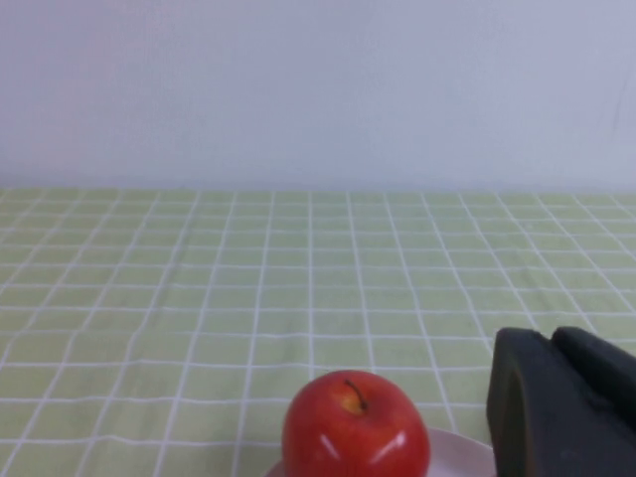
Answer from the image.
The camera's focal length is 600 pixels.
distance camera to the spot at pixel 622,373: 9.2 centimetres.
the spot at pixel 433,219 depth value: 72.0 centimetres.
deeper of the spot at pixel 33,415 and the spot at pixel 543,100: The spot at pixel 543,100.
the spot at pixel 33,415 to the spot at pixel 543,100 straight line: 63.2 centimetres.
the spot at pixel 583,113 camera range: 73.6 centimetres.
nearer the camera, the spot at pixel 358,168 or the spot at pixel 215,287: The spot at pixel 215,287.
